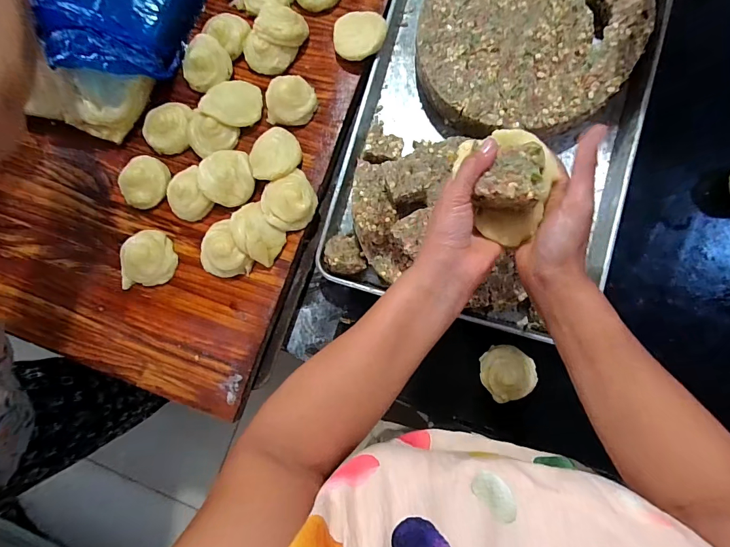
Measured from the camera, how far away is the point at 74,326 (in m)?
0.61

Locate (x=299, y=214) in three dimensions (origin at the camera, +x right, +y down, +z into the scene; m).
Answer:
(-0.098, -0.089, 0.570)

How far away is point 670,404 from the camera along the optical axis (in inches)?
11.46

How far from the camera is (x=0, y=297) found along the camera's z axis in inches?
24.93

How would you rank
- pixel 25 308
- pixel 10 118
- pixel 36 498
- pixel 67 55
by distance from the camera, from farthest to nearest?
1. pixel 36 498
2. pixel 25 308
3. pixel 67 55
4. pixel 10 118

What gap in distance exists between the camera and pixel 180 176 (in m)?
0.58

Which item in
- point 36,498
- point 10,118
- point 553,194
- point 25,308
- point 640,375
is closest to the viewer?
point 640,375

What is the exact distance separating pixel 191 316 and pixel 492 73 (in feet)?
1.90

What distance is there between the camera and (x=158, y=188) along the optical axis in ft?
1.97

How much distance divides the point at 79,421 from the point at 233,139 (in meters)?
0.60

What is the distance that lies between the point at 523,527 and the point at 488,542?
0.03m

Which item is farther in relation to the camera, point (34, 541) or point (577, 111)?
point (34, 541)

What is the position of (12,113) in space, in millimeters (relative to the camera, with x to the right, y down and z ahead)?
(-432, -196, 466)

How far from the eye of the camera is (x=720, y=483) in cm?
26.1

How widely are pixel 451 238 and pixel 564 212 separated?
9.3 cm

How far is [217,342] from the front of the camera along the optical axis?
0.58 meters

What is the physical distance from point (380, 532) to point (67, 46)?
2.327 feet

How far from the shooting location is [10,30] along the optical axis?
0.45 meters

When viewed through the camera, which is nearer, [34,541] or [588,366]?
[588,366]

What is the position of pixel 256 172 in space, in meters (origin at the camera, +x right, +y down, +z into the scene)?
(-0.165, -0.154, 0.579)

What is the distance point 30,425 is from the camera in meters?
0.58

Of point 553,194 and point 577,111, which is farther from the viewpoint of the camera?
point 577,111

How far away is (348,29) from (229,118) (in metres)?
0.23
